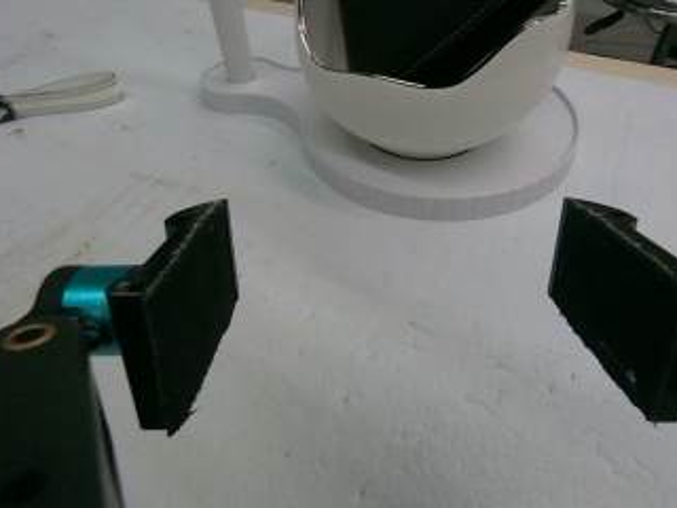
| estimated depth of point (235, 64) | 31.2 centimetres |
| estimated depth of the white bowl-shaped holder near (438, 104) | 19.3 centimetres |
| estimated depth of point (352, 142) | 26.1 centimetres |
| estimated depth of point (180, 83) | 35.2 centimetres |
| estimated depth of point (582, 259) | 9.9 centimetres |
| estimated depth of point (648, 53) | 160.8 centimetres |
